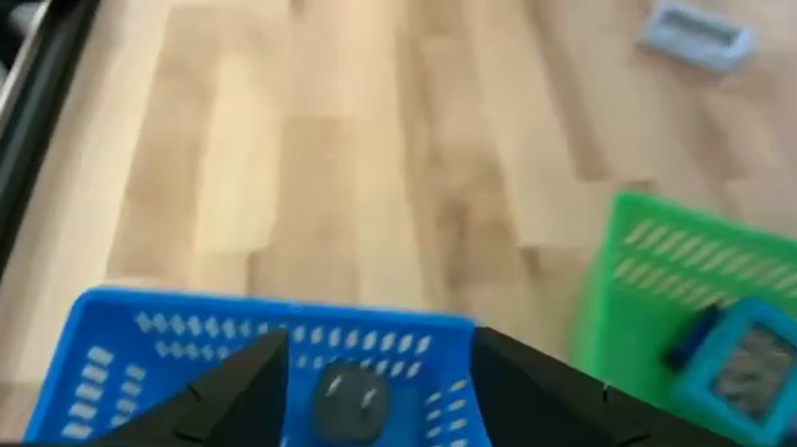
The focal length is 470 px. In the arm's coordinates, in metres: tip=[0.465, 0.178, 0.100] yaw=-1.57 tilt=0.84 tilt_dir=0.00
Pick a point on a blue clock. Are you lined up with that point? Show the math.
Blue clock: at (737, 381)
Where the gripper would land if it went straight down: (369, 407)
Offset right in the picture ≈ 0.149 m
Offset up in the picture ≈ 0.010 m
Picture right, in the arm's axes = (cos(yaw), sin(yaw)) = (cos(-1.57), sin(-1.57)) = (0.001, -1.000)
Picture up, in the arm's axes = (-sin(yaw), cos(yaw)) = (1.000, 0.001)
Move = offset right × picture right + offset up × picture up = 0.149 × (0.001, -1.000) + 0.010 × (1.000, 0.001) = (0.010, -0.149) m
New position = tip + move = (0.465, 0.178) + (0.010, -0.149) = (0.475, 0.029) m
Length of the move = √(0.010² + (-0.149)²) = 0.149 m
Lined up (within 0.02 m)? 0.149 ≥ 0.02, so no
